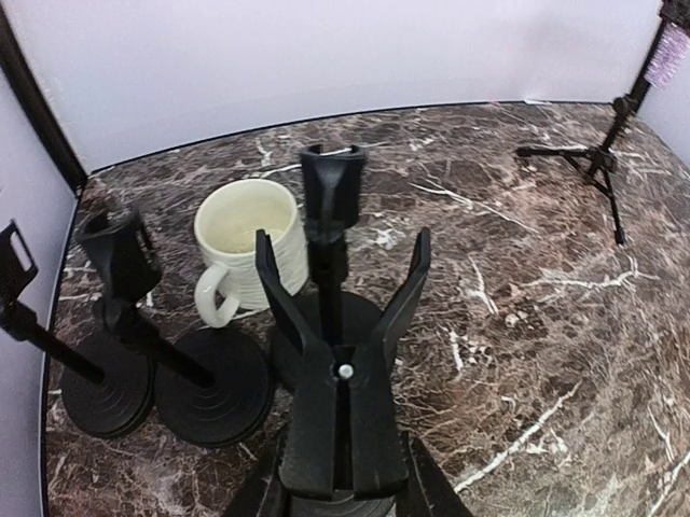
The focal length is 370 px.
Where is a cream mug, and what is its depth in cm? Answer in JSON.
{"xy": [243, 207], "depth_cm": 33.9}
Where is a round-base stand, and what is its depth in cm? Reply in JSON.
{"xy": [211, 417], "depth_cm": 27.5}
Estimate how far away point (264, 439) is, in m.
0.280
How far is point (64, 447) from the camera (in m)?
0.262
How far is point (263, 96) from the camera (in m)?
0.512
